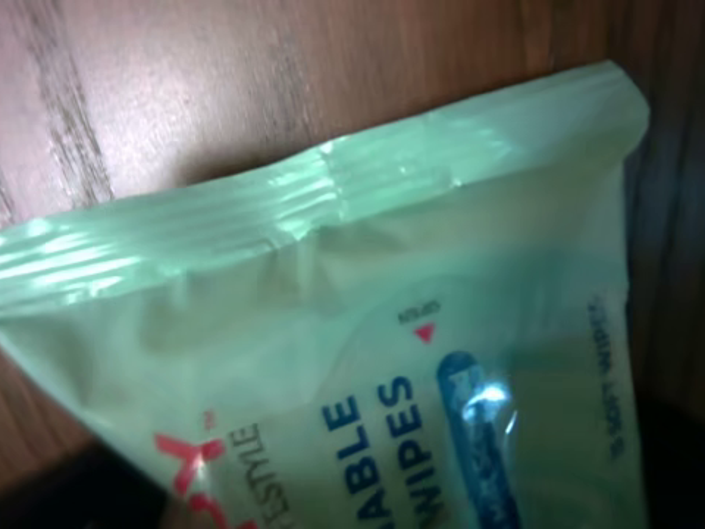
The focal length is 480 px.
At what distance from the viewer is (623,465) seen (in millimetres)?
59

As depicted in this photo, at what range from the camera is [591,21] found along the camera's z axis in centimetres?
6.9

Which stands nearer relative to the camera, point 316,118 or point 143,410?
point 143,410

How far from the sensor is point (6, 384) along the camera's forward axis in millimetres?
98

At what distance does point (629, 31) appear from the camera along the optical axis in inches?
2.70

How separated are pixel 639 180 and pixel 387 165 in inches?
1.82

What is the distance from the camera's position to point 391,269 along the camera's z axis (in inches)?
2.09

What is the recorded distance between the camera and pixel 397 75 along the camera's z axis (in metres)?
0.07

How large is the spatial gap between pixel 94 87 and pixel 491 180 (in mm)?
62

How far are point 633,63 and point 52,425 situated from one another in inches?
5.00

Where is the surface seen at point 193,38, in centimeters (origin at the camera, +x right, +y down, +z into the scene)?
(-2.4, -3.4, 7.3)

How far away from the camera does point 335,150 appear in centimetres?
6.0

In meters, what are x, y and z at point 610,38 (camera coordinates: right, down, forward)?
(0.039, -0.034, 0.069)

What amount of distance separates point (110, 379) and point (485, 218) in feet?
0.15

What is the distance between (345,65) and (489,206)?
3.4cm

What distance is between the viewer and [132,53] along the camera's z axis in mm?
74

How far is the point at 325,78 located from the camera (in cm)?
7.4

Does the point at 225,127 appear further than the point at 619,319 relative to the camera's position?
Yes

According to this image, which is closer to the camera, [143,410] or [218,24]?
[143,410]

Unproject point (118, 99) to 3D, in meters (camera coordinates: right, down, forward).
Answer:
(-0.037, -0.026, 0.076)

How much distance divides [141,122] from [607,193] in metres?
0.07
